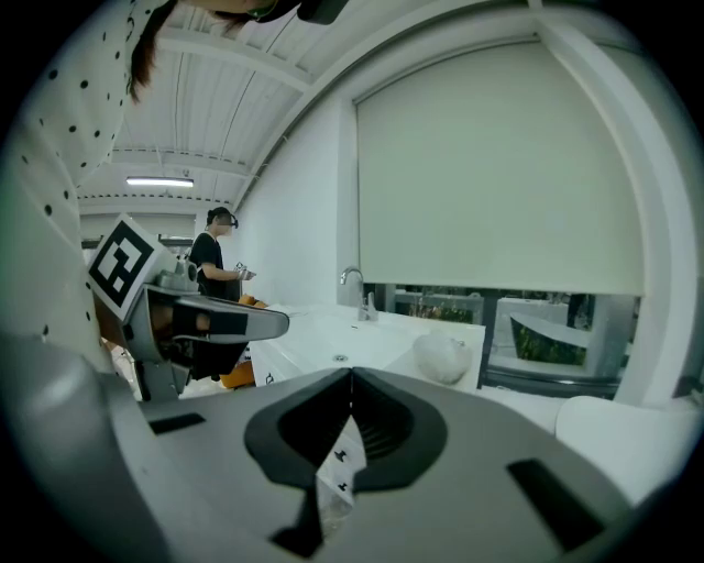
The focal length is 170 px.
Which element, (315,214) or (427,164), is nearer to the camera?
(427,164)

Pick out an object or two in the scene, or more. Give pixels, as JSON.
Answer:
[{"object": "person", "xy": [215, 258]}]

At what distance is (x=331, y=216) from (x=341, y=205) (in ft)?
0.31

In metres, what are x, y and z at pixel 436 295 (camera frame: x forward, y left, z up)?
(1.256, -0.664, -0.075)

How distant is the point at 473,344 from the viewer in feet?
1.42

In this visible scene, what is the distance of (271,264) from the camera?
1.74m

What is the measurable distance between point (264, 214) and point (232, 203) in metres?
2.68

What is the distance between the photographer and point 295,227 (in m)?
1.33

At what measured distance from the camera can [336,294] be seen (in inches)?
39.56

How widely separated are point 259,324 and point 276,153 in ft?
8.49

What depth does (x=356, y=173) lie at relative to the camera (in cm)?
107.2

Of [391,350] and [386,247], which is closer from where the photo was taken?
[391,350]

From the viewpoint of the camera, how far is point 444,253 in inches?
28.19

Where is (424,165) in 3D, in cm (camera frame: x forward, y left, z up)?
(73.6, -37.7, 64.1)

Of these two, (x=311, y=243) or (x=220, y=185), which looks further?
(x=220, y=185)

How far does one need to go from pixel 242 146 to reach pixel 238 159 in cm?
36.4

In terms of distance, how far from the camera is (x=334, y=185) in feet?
3.19

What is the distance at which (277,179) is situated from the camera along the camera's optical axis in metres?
1.66
